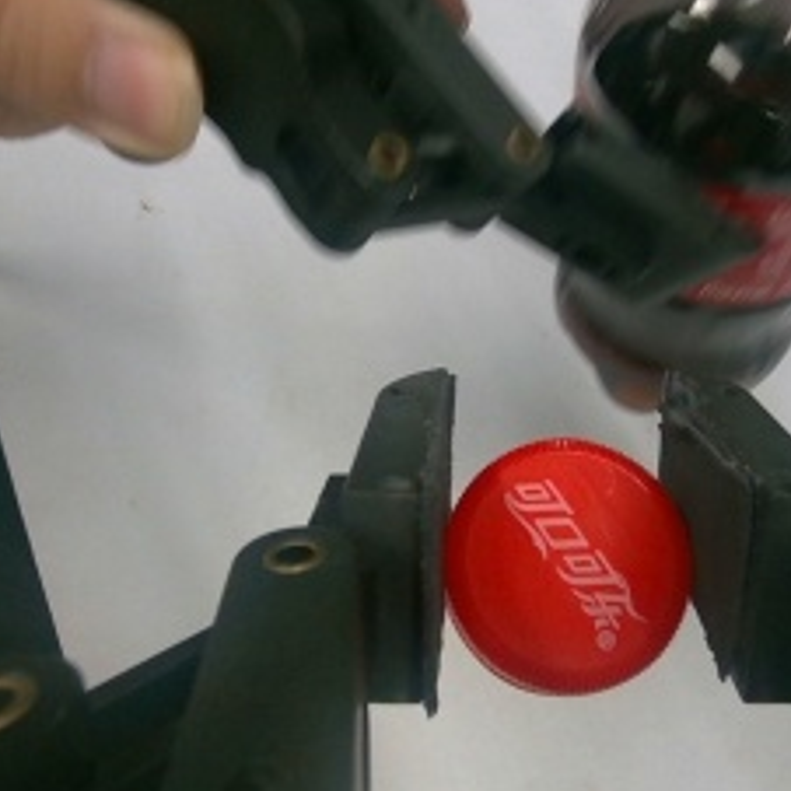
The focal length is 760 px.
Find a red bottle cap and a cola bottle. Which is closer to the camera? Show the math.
Red bottle cap: pixel (565, 544), depth ≈ 8.7 cm
Cola bottle: pixel (771, 71), depth ≈ 11.0 cm
Comparison: 8.7 < 11.0
Closer: red bottle cap
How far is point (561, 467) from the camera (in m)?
0.090
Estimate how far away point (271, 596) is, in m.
0.064
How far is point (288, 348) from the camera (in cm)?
30.2
